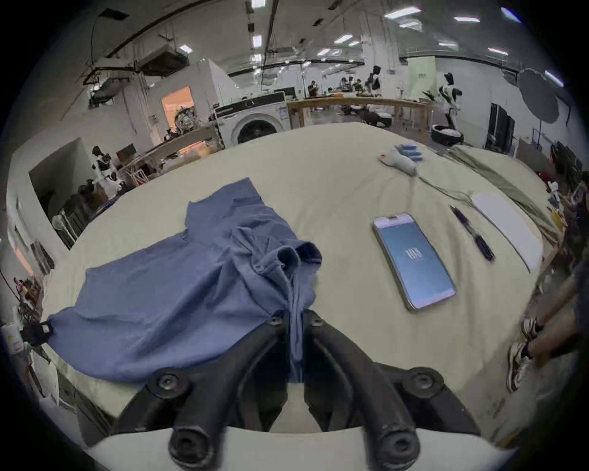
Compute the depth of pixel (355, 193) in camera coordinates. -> approximately 0.327 metres
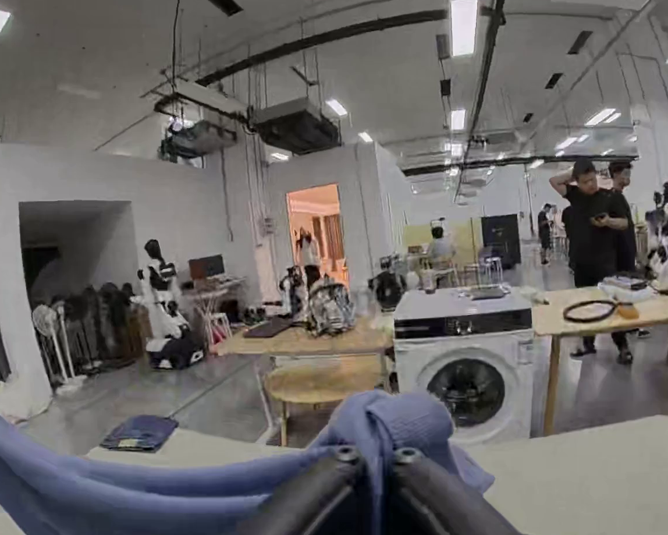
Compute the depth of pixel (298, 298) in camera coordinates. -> approximately 3.785 metres
